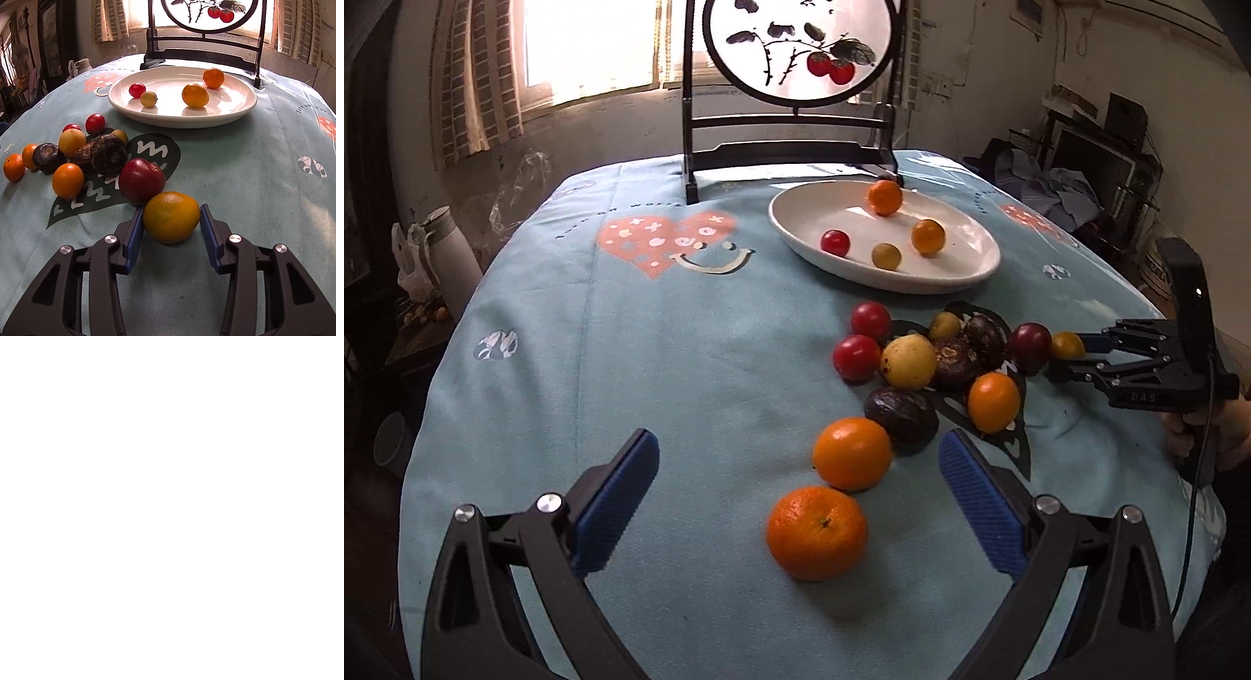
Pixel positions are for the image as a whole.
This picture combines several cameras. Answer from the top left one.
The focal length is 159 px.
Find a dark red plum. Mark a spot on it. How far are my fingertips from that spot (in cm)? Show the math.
Where the fingertips would meet: at (175, 212), depth ≈ 12.9 cm
Dark red plum: at (141, 181), depth ≈ 12.1 cm
Ahead = object depth − fingertip depth = 12.1 − 12.9 = -0.8 cm
Right of the fingertips ≈ -2.6 cm
Down from the fingertips ≈ -2.7 cm
Straight-line distance = √(ahead² + right² + down²) = √((-0.8)² + (-2.6)² + (-2.7)²) = 3.8 cm
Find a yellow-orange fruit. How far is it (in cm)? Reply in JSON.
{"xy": [171, 217], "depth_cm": 9.7}
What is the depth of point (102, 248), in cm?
6.5
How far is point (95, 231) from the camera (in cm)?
12.1
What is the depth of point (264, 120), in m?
0.220
